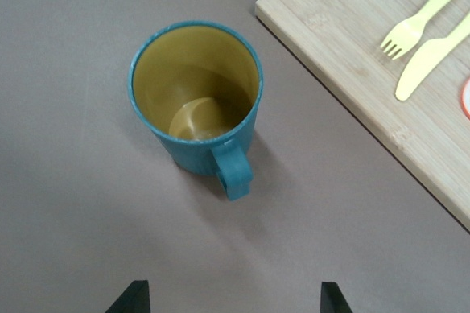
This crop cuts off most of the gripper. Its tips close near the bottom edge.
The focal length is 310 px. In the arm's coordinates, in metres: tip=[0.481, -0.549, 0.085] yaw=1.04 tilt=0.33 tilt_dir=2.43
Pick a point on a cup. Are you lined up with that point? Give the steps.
Cup: at (195, 85)
Going straight down, the gripper lands at: (235, 286)
Offset right in the picture ≈ -0.032 m
Offset up in the picture ≈ 0.165 m
Picture right, in the arm's axes = (cos(yaw), sin(yaw)) = (cos(1.04), sin(1.04)) = (0.506, 0.862)
Picture up, in the arm's axes = (-sin(yaw), cos(yaw)) = (-0.862, 0.506)
Move = offset right * picture right + offset up * picture up = -0.032 * (0.506, 0.862) + 0.165 * (-0.862, 0.506) = (-0.158, 0.056) m
New position = tip + move = (0.481, -0.549) + (-0.158, 0.056) = (0.323, -0.493) m
Length of the move = sqrt((-0.158)^2 + 0.056^2) = 0.168 m
Lined up (within 0.02 m)? 0.168 >= 0.02, so no
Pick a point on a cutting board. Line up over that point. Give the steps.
Cutting board: at (335, 27)
Going straight down, the gripper lands at: (235, 286)
Offset right in the picture ≈ 0.096 m
Offset up in the picture ≈ 0.233 m
Picture right, in the arm's axes = (cos(yaw), sin(yaw)) = (cos(1.04), sin(1.04)) = (0.506, 0.862)
Picture up, in the arm's axes = (-sin(yaw), cos(yaw)) = (-0.862, 0.506)
Move = offset right * picture right + offset up * picture up = 0.096 * (0.506, 0.862) + 0.233 * (-0.862, 0.506) = (-0.152, 0.201) m
New position = tip + move = (0.481, -0.549) + (-0.152, 0.201) = (0.329, -0.348) m
Length of the move = sqrt((-0.152)^2 + 0.201^2) = 0.252 m
Lined up before moving (within 0.02 m)? 0.252 >= 0.02, so no
